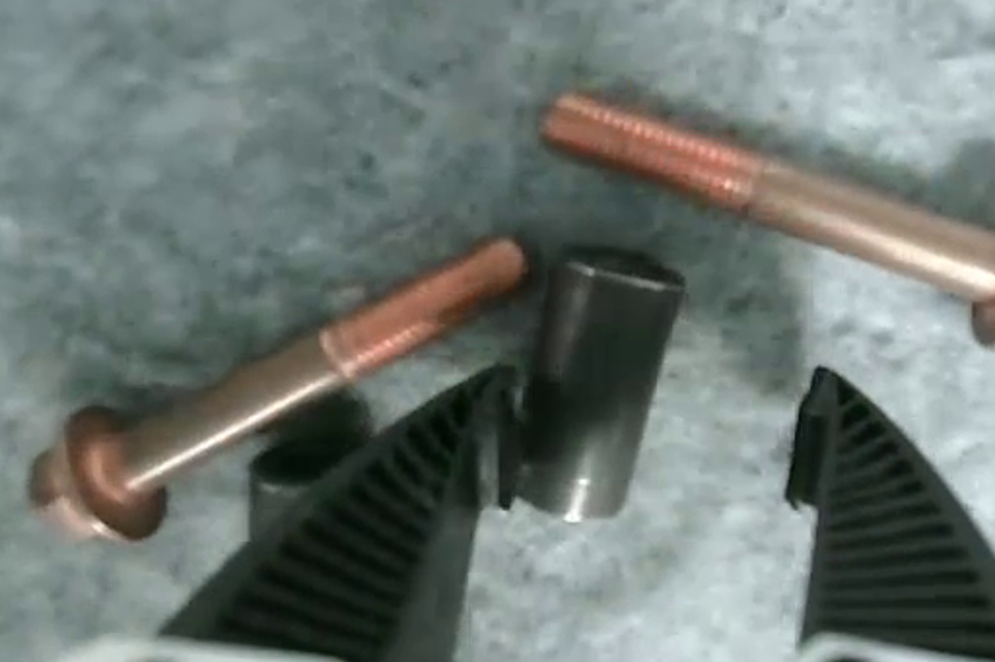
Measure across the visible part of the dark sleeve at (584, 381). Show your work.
True size: about 1.6 cm
Endpoints: (528, 366), (652, 400)
Size in pixels = sqrt((652 - 528)^2 + (400 - 366)^2) = 129 px
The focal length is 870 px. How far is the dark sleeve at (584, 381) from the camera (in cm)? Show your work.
Distance = focal length * true size / size in pixels = 870 * 1.6 / 129 = 10.8 cm
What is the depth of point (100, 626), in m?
0.135
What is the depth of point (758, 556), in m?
0.130
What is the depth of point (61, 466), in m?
0.118
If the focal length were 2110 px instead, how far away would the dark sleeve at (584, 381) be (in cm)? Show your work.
Distance = focal length * true size / size in pixels = 2110 * 1.6 / 129 = 26.2 cm
